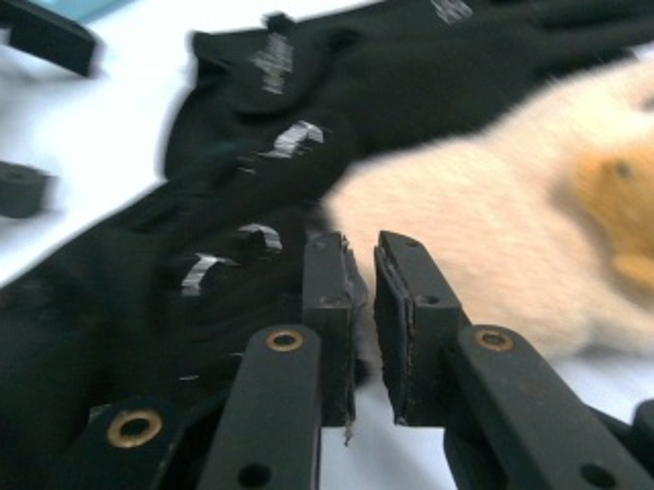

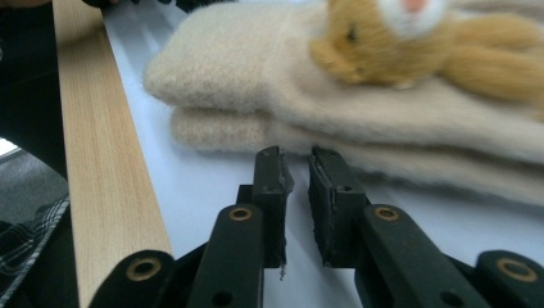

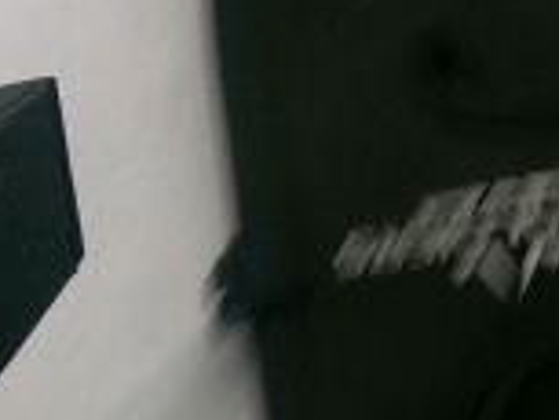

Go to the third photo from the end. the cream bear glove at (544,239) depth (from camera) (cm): 12.4
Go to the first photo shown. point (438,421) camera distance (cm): 7.7
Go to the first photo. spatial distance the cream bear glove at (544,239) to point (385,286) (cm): 6.1
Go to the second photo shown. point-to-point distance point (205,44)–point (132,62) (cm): 10.4
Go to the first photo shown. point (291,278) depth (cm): 11.5
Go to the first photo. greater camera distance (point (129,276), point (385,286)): point (129,276)
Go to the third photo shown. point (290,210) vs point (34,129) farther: point (290,210)
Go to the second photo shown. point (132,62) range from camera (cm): 19.7
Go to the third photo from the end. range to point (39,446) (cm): 9.8
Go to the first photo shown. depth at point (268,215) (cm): 13.4
